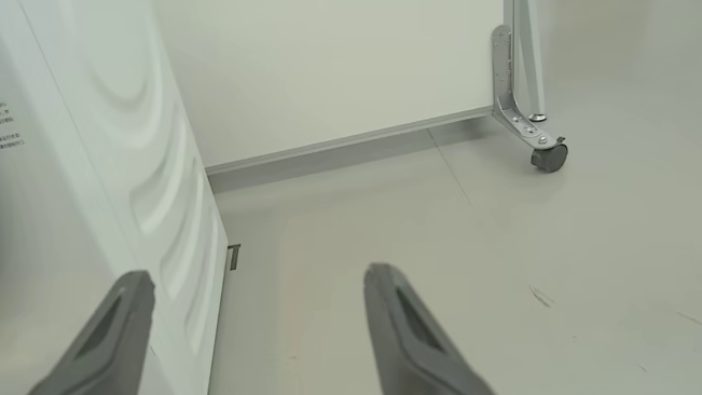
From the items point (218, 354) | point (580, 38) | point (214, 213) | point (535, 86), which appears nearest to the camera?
point (218, 354)

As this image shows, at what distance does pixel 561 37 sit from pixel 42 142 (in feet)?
4.988

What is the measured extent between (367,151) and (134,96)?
69.4 centimetres

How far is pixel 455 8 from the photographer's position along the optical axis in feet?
3.375

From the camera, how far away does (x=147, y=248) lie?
21.42 inches

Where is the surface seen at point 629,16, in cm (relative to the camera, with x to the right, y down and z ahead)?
(77.1, -50.6, 165.2)

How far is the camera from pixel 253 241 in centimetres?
97.9

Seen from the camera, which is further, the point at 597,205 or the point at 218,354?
the point at 597,205

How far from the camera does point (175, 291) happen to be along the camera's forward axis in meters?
0.604

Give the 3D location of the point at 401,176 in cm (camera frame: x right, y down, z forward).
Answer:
(9.7, -4.1, 110.3)

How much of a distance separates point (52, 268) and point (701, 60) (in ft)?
4.577

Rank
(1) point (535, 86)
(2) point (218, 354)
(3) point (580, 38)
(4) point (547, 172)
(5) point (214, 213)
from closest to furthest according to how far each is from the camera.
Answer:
1. (2) point (218, 354)
2. (5) point (214, 213)
3. (4) point (547, 172)
4. (1) point (535, 86)
5. (3) point (580, 38)

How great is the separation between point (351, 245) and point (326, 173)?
0.282 metres

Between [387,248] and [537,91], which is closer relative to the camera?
[387,248]

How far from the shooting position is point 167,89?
0.710 m

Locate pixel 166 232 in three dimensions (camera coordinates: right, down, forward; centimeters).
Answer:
(-21.9, 4.2, 61.6)

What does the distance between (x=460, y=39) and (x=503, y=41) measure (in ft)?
0.266

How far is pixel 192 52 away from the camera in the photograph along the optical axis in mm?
979

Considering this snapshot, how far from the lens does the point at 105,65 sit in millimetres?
516

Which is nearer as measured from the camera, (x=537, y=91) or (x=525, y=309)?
(x=525, y=309)

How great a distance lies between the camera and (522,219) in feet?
3.009

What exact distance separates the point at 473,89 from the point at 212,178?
0.594 metres

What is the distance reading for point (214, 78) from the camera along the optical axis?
39.76 inches
